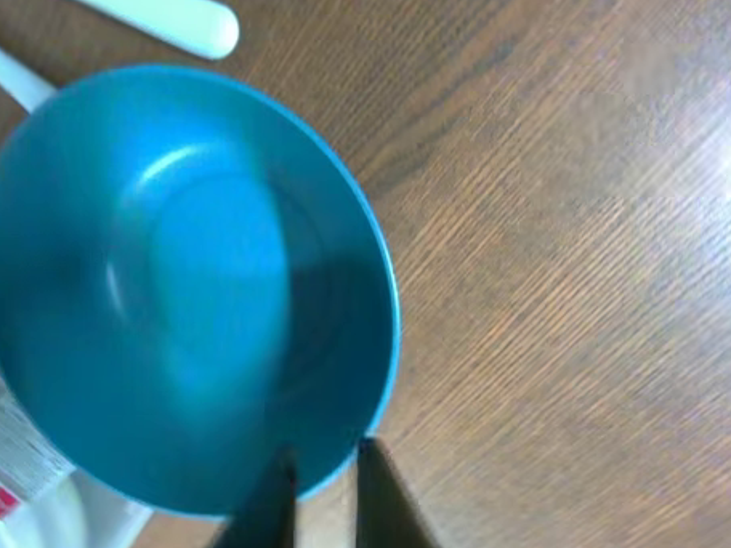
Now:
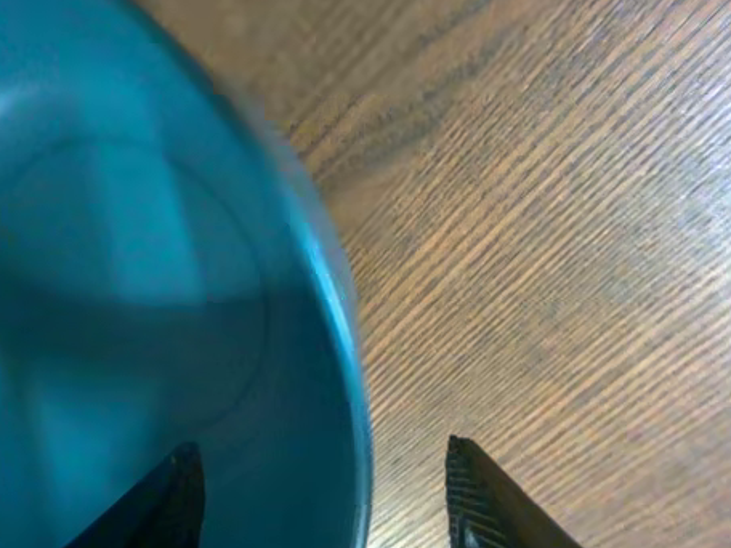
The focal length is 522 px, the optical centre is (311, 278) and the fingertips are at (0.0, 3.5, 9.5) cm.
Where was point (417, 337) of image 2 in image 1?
[420, 286]
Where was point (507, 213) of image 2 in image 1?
[467, 210]
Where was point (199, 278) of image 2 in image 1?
[287, 258]
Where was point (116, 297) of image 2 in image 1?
[232, 271]
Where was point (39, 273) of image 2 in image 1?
[183, 260]
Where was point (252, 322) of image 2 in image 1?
[320, 288]
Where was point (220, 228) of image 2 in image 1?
[301, 225]
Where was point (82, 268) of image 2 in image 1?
[212, 255]
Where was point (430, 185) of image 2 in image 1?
[423, 195]
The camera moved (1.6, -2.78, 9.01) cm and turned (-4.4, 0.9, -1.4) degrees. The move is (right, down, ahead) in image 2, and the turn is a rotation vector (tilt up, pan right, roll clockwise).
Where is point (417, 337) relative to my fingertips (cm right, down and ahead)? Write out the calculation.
Same point in image 1: (420, 286)
Lens distortion: small
Without the rotation = (420, 286) rotated by (4.4, -0.9, 1.4) degrees = (412, 248)
Shift in y = 248 - 337 = -89 px
Pixels from centre = 248 - 278 = -30 px
Depth = (focal length · move down - pixels from centre · move ahead) / shift = (522 · (-2.78) - (-30) · 9.01) / (-89) = (-1451.16 - (-270.3)) / (-89) = -1180.86 / (-89) = 13.3 cm
Right of the camera = (x - centre x) · depth / focal length = (417 - 311) · 13.3 / 522 = 2.7 cm
Down from the camera = (y - centre y) · depth / focal length = (337 - 278) · 13.3 / 522 = 1.5 cm
Offset = (right, down, depth) - fingertips = (2.7, 1.5, 13.3) - (0.0, 3.5, 9.5) = (2.7, -2.0, 3.8) cm
Would closing now pinch that exact spot? no
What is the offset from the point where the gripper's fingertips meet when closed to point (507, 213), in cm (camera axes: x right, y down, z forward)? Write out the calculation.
Same point in image 1: (467, 210)
Lens distortion: small
Without the rotation = (467, 210) rotated by (4.4, -0.9, 1.4) degrees = (462, 173)
Shift in x = 462 - 507 = -45 px
Pixels from centre = 462 - 311 = 151 px
Depth = (focal length · move right - pixels from centre · move ahead) / shift = (522 · 1.6 - 151 · 9.01) / (-45) = (835.2 - 1360.51) / (-45) = -525.31 / (-45) = 11.7 cm
Right of the camera = (x - centre x) · depth / focal length = (507 - 311) · 11.7 / 522 = 4.4 cm
Down from the camera = (y - centre y) · depth / focal length = (213 - 278) · 11.7 / 522 = -1.5 cm
Offset = (right, down, depth) - fingertips = (4.4, -1.5, 11.7) - (0.0, 3.5, 9.5) = (4.4, -5.0, 2.2) cm
Would closing now pinch that exact spot? no
